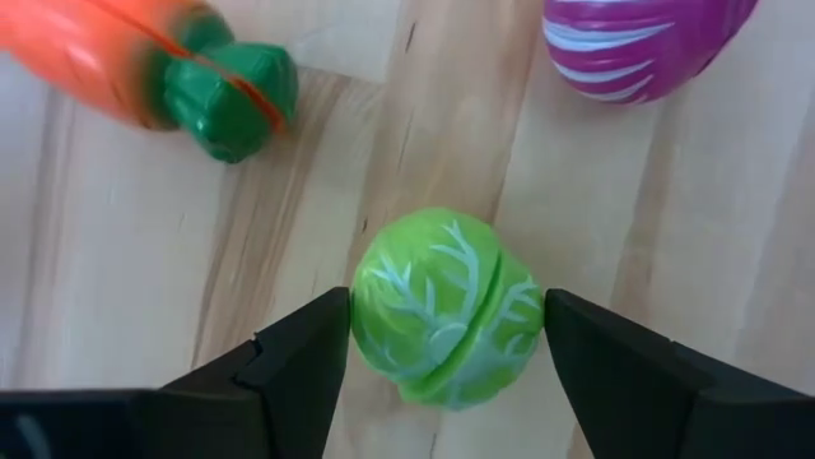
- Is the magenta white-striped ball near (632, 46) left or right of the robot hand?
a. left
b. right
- b.
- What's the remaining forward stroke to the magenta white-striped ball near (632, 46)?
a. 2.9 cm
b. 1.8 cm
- a.
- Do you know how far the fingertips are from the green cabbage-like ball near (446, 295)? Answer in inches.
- 0.3 in
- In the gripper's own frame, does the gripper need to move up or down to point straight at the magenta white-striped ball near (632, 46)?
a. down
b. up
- b.
